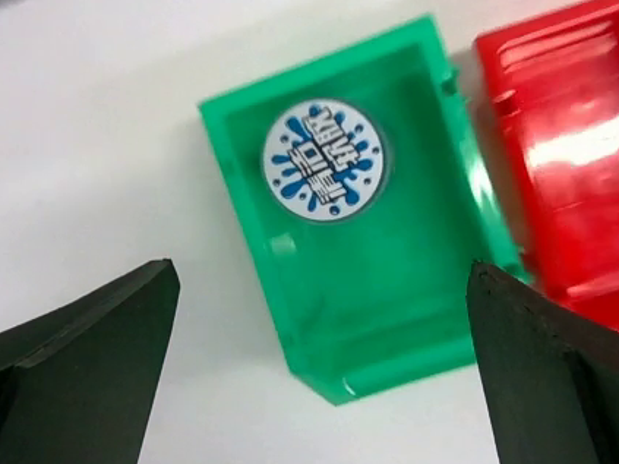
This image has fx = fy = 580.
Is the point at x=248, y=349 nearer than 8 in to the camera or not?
no
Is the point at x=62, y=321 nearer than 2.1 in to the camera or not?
no
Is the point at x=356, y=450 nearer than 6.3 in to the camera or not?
no
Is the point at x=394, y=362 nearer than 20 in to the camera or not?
yes
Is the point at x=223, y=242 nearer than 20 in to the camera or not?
yes
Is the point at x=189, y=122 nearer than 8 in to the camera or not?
no
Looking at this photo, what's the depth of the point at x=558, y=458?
about 3.5 in
